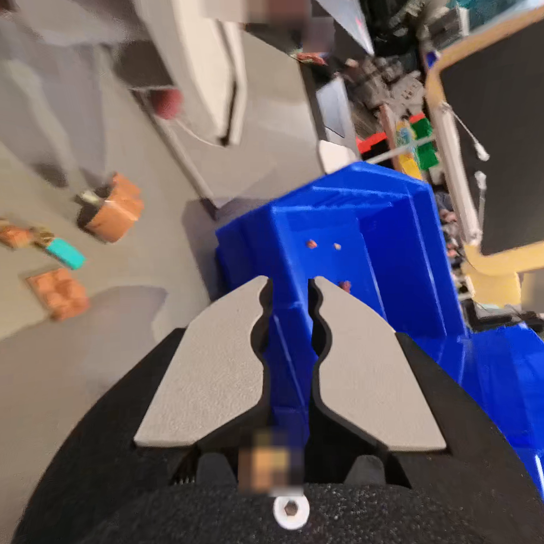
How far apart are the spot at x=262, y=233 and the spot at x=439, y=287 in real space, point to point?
31.3 cm
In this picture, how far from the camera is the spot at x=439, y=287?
39.6 cm
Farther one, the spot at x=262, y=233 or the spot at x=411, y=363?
the spot at x=262, y=233
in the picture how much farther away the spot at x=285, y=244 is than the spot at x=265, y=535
14.7 cm
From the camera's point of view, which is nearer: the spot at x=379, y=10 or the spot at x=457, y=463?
the spot at x=457, y=463
